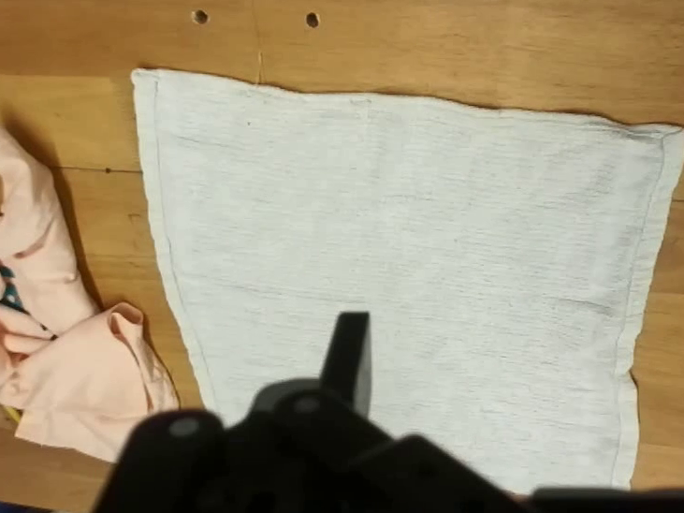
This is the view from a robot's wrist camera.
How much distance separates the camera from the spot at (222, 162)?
Approximately 53.7cm.

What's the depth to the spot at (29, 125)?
Somewhere near 57.8cm.

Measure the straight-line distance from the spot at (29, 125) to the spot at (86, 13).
I'd say 11.8cm.

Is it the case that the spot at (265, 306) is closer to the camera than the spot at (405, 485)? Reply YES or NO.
NO

